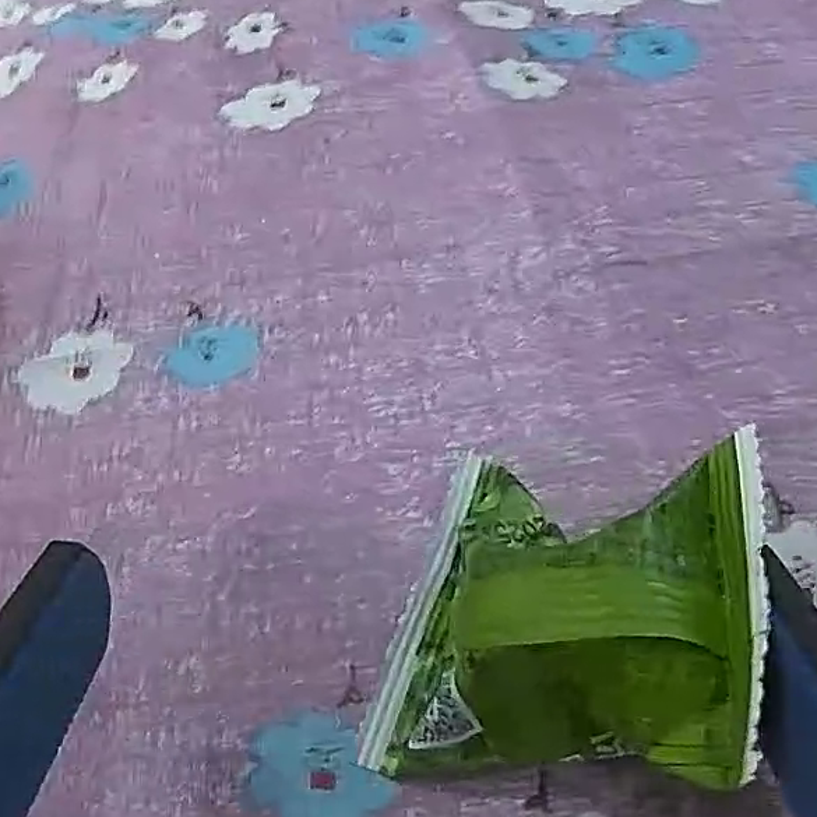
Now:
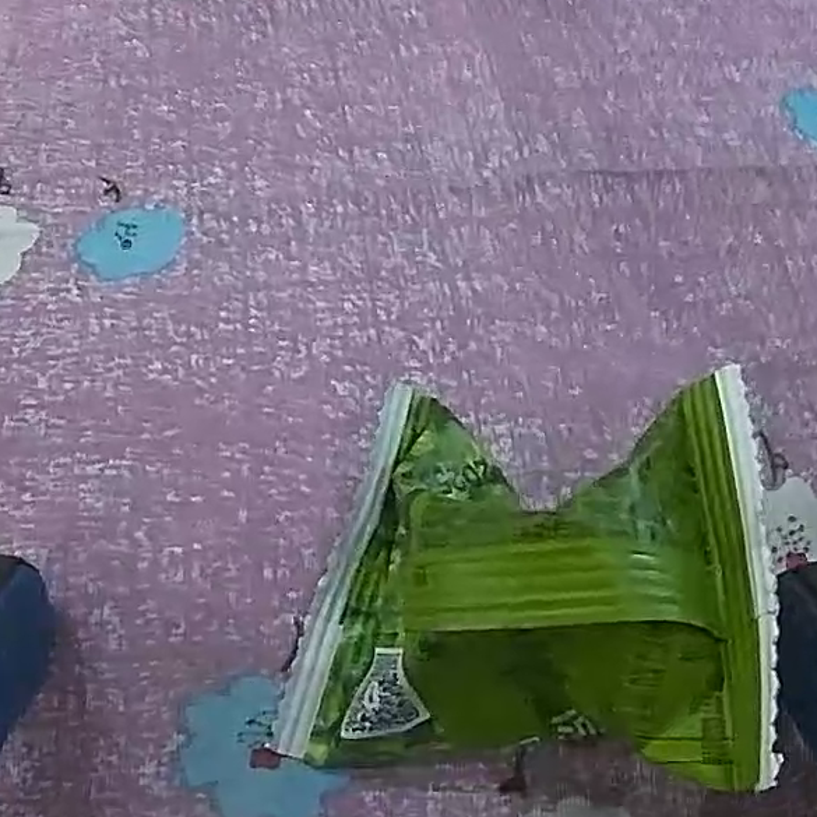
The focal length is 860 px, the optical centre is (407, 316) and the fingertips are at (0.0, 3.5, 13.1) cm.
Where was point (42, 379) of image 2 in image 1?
[139, 473]
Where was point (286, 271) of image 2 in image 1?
[345, 372]
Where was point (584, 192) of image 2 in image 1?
[606, 281]
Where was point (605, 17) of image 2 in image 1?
[626, 117]
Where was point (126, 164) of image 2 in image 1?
[206, 287]
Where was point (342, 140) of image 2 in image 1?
[392, 254]
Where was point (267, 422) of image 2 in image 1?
[328, 501]
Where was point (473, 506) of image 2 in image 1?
[525, 552]
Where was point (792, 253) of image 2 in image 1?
[802, 317]
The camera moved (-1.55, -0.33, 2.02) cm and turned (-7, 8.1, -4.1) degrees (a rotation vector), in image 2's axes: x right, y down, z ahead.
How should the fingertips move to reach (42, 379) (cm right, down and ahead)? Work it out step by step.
Same point in image 1: (139, 473)
Lens distortion: too large to triangulate
Estimated depth ≈ 13.1 cm
Right of the camera ≈ -6.0 cm
Down from the camera ≈ 1.0 cm
Offset = (right, down, depth) - fingertips = (-6.0, 1.0, 13.1) - (0.0, 3.5, 13.1) = (-6.0, -2.5, 0.0) cm
Would the fingertips close on that exact spot? no
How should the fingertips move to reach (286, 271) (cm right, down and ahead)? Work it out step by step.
Same point in image 1: (345, 372)
Lens distortion: small
Corrected for the turn = (345, 372) rotated by (7, -8.1, 4.1) degrees = (221, 258)
Shift in x = 221 - 286 = -65 px
Pixels from centre = 221 - 407 = -186 px
Depth = (focal length · move right - pixels from centre · move ahead) / shift = (860 · (-1.55) - (-186) · 2.02) / (-65) = (-1333 - (-375.72)) / (-65) = -957.28 / (-65) = 14.7 cm
Right of the camera = (x - centre x) · depth / focal length = (286 - 407) · 14.7 / 860 = -2.1 cm
Down from the camera = (y - centre y) · depth / focal length = (271 - 316) · 14.7 / 860 = -0.8 cm
Offset = (right, down, depth) - fingertips = (-2.1, -0.8, 14.7) - (0.0, 3.5, 13.1) = (-2.1, -4.3, 1.6) cm
Would the fingertips close on that exact spot? no
